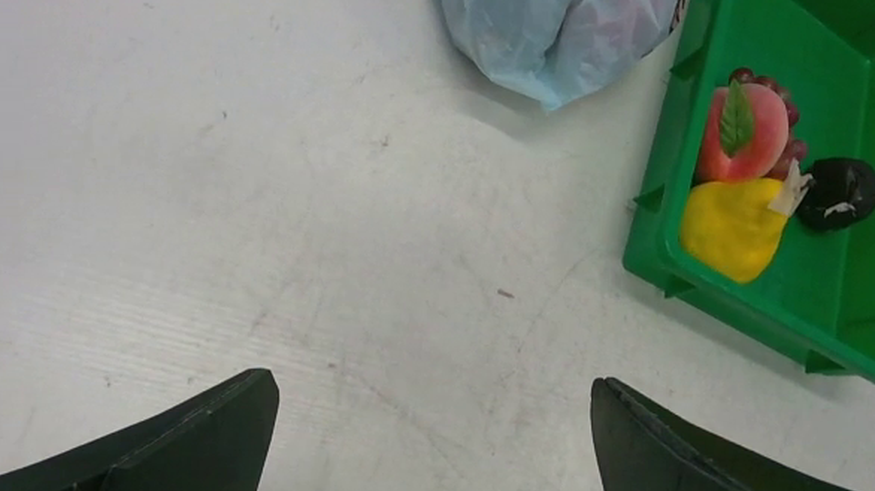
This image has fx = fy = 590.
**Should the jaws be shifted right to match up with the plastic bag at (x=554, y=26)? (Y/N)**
Y

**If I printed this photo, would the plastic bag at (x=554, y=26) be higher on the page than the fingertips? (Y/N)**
Y.

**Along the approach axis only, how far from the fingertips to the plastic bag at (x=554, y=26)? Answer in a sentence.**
The gripper's remaining advance to be level with the plastic bag at (x=554, y=26) is 28.5 cm.

